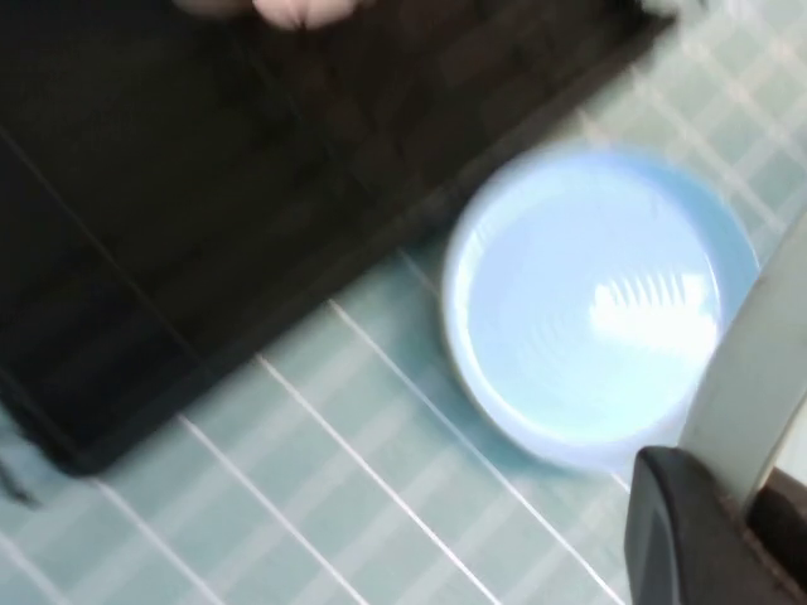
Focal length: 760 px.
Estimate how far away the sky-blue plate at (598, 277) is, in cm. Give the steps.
Real size: about 19.4 cm
Edges: (511, 437), (653, 159)
Size in the image = sqrt((653 - 511)^2 + (437 - 159)^2) = 312 px
Depth = focal length * real size / size in the image = 760 * 19.4 / 312 = 47.3 cm
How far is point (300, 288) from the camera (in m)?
0.425
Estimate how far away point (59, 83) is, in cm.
43.0
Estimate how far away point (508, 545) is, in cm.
43.5
